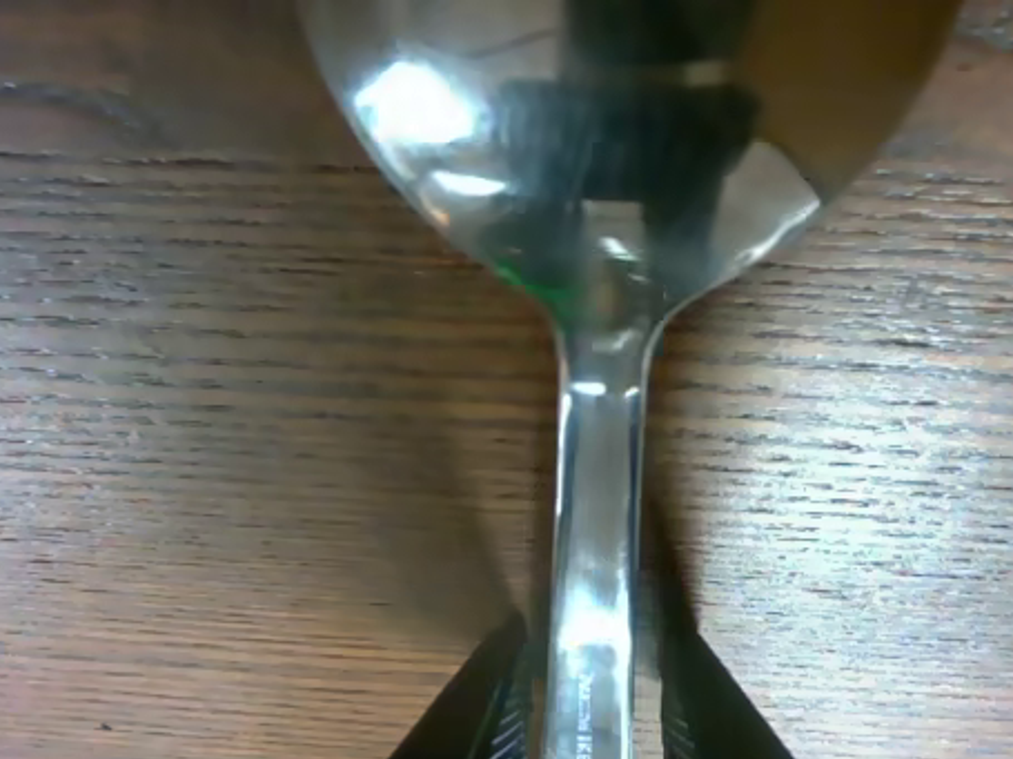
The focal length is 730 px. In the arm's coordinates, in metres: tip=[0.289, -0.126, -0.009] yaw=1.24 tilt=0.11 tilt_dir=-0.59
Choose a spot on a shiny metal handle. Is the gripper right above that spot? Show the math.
Shiny metal handle: at (604, 357)
Spot straight below the gripper: (584, 663)
Offset right in the image: about 0.002 m
Offset up in the image: about 0.046 m
Image right, in the arm's axes = (cos(yaw), sin(yaw)) = (cos(1.24), sin(1.24)) = (0.325, 0.946)
Image up, in the arm's axes = (-sin(yaw), cos(yaw)) = (-0.946, 0.325)
Move = offset right * image right + offset up * image up = 0.002 * (0.325, 0.946) + 0.046 * (-0.946, 0.325) = (-0.043, 0.017) m
New position = tip + move = (0.289, -0.126) + (-0.043, 0.017) = (0.246, -0.109) m
Length of the move = sqrt((-0.043)^2 + 0.017^2) = 0.046 m
Lined up (within 0.02 m)? 0.046 >= 0.02, so no
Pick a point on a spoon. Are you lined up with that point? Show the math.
Spoon: at (620, 141)
Spot straight below the gripper: (584, 663)
Offset right in the image: about 0.003 m
Offset up in the image: about 0.066 m
Image right, in the arm's axes = (cos(yaw), sin(yaw)) = (cos(1.24), sin(1.24)) = (0.325, 0.946)
Image up, in the arm's axes = (-sin(yaw), cos(yaw)) = (-0.946, 0.325)
Move = offset right * image right + offset up * image up = 0.003 * (0.325, 0.946) + 0.066 * (-0.946, 0.325) = (-0.061, 0.024) m
New position = tip + move = (0.289, -0.126) + (-0.061, 0.024) = (0.228, -0.102) m
Length of the move = sqrt((-0.061)^2 + 0.024^2) = 0.066 m
Lined up (within 0.02 m)? 0.066 >= 0.02, so no
